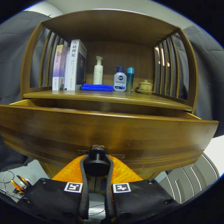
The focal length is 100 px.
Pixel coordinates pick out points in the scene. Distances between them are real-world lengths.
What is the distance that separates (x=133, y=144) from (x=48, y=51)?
519mm

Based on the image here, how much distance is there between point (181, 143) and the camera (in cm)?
16.0

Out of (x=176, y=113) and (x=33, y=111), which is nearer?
(x=33, y=111)

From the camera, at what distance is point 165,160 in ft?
0.563

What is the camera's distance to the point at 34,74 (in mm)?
588

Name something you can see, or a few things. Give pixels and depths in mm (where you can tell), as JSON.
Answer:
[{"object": "small lidded ceramic cup", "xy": [145, 86], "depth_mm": 477}, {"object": "desk", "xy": [109, 96], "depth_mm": 251}, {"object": "slim teal bottle", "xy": [130, 79], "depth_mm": 468}, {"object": "drawer", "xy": [103, 133], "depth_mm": 147}, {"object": "dark round knob", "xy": [96, 155]}, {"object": "cabinet", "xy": [192, 78]}]

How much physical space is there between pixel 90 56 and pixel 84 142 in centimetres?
56.4

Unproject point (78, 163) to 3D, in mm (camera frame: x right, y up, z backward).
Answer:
(-41, -75, -108)

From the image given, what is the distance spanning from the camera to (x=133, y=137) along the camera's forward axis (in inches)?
5.93

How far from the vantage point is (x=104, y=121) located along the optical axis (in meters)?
0.140

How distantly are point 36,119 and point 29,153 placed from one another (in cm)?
11.6

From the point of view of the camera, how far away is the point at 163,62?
16.33 inches

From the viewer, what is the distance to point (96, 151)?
0.457 ft

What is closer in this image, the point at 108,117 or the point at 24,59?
the point at 108,117

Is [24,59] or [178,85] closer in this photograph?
[24,59]

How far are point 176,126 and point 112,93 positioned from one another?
240mm

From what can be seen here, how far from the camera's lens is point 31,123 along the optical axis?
136 millimetres

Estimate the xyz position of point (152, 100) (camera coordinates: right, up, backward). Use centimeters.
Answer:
(10.8, 3.4, -25.7)
